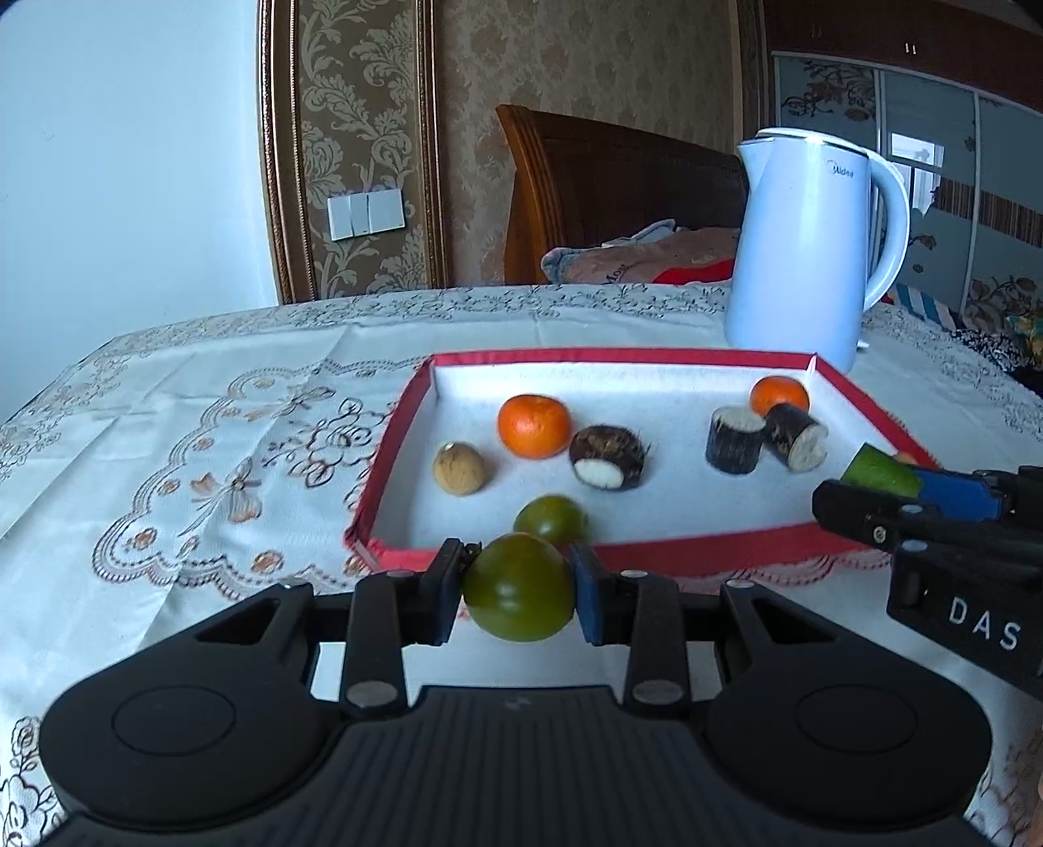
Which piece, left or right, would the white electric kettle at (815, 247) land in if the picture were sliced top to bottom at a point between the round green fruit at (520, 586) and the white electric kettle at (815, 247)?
right
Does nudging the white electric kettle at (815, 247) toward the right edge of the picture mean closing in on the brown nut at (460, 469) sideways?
no
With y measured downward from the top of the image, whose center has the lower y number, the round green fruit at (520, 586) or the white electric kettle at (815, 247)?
the white electric kettle
